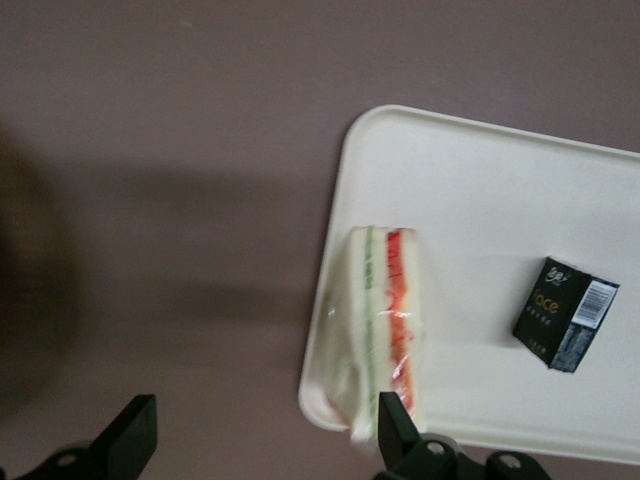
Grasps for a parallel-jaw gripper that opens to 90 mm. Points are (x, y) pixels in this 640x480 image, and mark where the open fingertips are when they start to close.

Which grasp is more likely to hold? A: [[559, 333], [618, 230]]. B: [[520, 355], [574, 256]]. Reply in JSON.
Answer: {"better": "B", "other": "finger_hits_object"}

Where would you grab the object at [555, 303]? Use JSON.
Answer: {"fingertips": [[535, 360], [580, 256]]}

